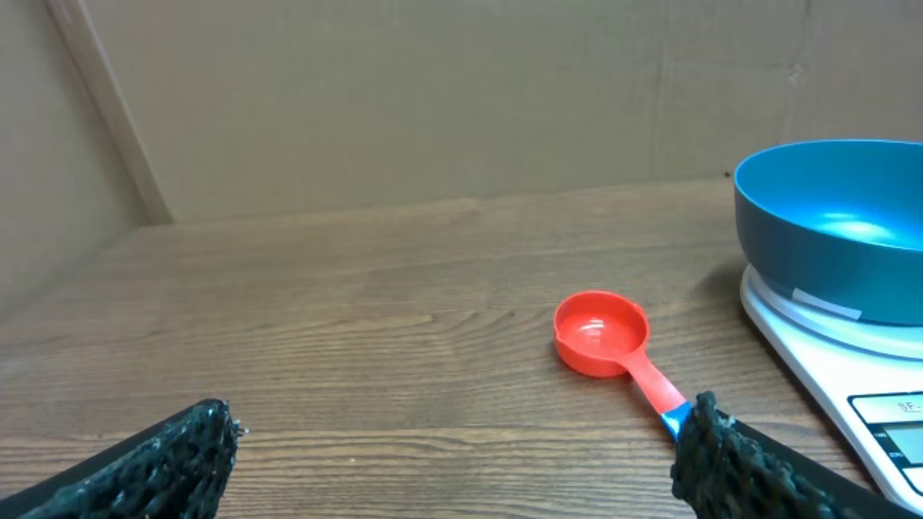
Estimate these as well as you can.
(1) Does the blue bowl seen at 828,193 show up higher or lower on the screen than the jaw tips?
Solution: Higher
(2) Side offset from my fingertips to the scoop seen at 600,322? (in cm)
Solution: right: 10.2
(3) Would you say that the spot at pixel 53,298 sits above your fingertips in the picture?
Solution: Yes
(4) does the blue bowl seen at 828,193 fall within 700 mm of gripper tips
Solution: Yes
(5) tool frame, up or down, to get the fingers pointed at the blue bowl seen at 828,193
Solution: down
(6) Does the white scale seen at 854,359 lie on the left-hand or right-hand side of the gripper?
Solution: right
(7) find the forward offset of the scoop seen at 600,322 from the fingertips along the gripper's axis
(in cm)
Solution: 22.0
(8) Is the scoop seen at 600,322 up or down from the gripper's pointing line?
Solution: down
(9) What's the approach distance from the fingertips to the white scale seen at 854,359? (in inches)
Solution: 5.9
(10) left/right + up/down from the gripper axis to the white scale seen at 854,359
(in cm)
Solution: right: 23.2; down: 10.1
